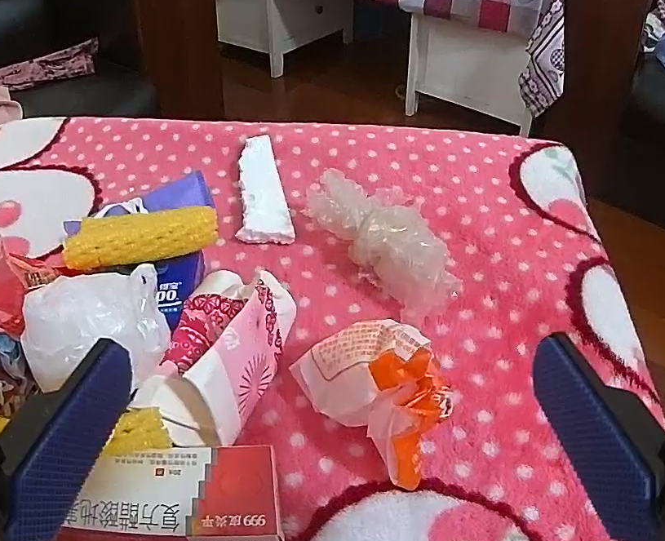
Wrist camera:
As for the surface at x=425, y=286 and the surface at x=645, y=113, the farther away is the surface at x=645, y=113.
Between the surface at x=364, y=39 and the surface at x=425, y=286, the distance is 189.4 centimeters.
Between the surface at x=534, y=99 and the surface at x=364, y=39, the one that comes first in depth is the surface at x=534, y=99.
From the viewpoint of this photo, the surface at x=406, y=445 is 19.1 centimeters away.
Looking through the camera, the surface at x=424, y=492 is about 20.0 centimeters away.
The distance between the lens and the surface at x=609, y=310 is 25.1 centimeters.
